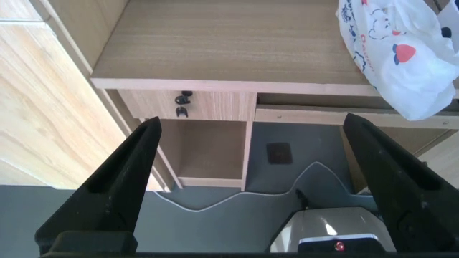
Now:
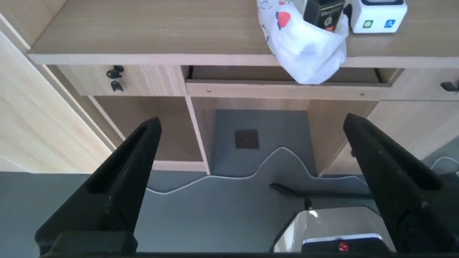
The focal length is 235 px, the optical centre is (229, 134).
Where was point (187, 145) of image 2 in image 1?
[222, 161]
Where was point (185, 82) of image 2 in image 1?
[256, 108]
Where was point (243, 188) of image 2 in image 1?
[280, 206]
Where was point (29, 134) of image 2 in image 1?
[63, 153]
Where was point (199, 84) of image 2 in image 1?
[270, 110]
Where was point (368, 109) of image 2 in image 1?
[438, 136]
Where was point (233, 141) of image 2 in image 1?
[265, 155]
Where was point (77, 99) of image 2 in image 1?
[128, 122]
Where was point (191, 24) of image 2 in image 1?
[268, 46]
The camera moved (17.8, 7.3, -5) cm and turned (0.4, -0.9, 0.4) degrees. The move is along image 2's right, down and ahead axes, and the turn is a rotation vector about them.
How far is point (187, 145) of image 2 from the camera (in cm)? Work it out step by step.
Same point in image 1: (222, 161)
Lens distortion: small
Without the rotation = (222, 161) rotated by (-0.4, 0.9, -0.4) degrees = (226, 163)
Disparity in x = 226 − 187 = 39 px
Pixels from centre = 226 − 229 = -3 px
Depth = (focal length × move right − pixels from centre × move ahead) ÷ disparity = (235 × 17.8 − (-3) × (-5)) ÷ 39 = (4183 − 15) ÷ 39 = 4168 ÷ 39 = 106.9 cm
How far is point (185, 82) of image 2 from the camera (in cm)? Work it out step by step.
Same point in image 1: (256, 108)
Lens distortion: small
Without the rotation = (256, 108) rotated by (-0.4, 0.9, -0.4) degrees = (260, 109)
Disparity in x = 260 − 185 = 75 px
Pixels from centre = 260 − 229 = 31 px
Depth = (focal length × move right − pixels from centre × move ahead) ÷ disparity = (235 × 17.8 − 31 × (-5)) ÷ 75 = (4183 − (-155)) ÷ 75 = 4338 ÷ 75 = 57.8 cm
